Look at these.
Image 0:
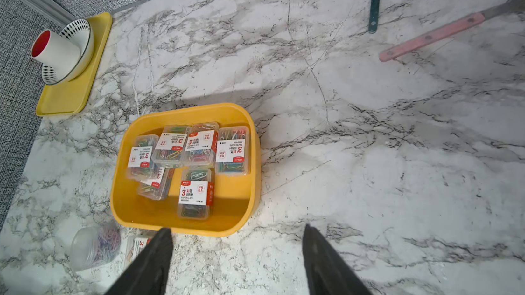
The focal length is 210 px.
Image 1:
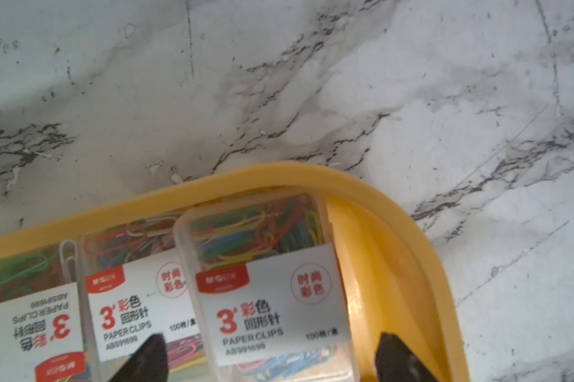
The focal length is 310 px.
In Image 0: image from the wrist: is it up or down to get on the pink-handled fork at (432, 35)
up
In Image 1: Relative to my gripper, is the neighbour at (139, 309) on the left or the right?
left
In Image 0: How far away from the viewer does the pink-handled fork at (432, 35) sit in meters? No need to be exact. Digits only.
0.29
